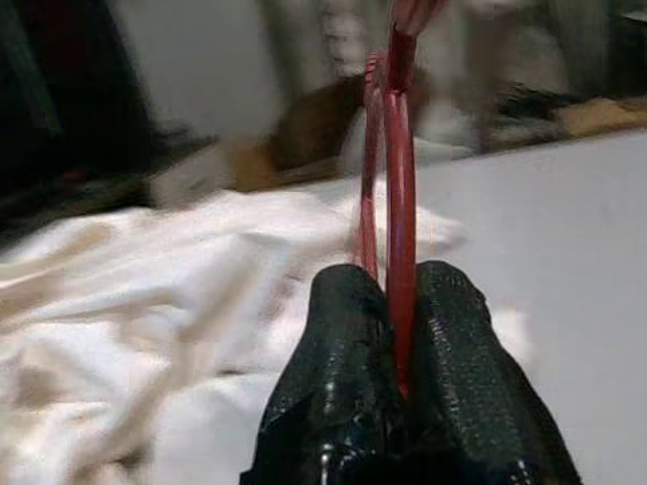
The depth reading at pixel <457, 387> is 0.064 metres.
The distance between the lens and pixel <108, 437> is 0.250 metres.
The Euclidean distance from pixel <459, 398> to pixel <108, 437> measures 0.231 metres.
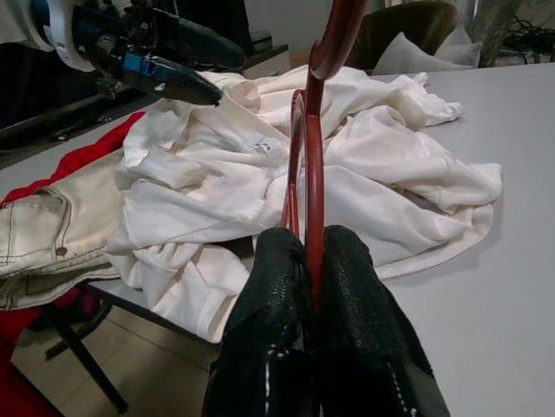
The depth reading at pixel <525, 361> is 0.185 metres.
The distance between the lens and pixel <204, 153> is 0.302 metres.
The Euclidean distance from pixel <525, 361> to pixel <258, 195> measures 0.196 metres.
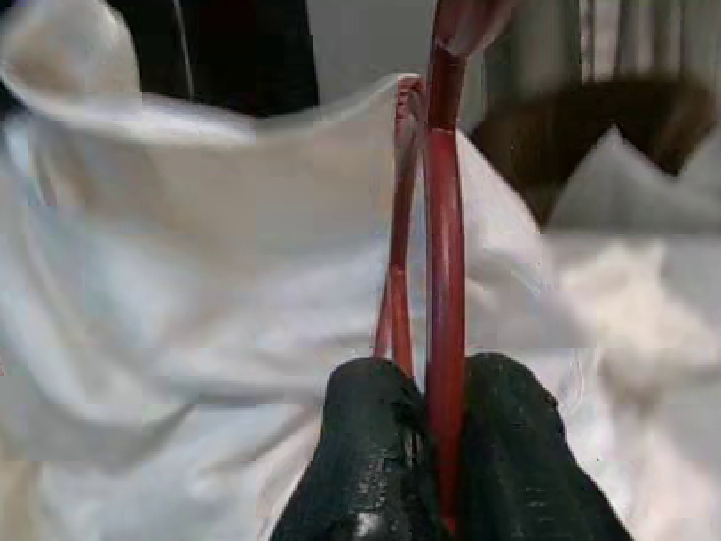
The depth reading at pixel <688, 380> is 0.440 metres.
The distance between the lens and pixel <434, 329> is 0.081 metres.
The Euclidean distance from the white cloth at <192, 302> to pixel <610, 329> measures 0.332 metres.
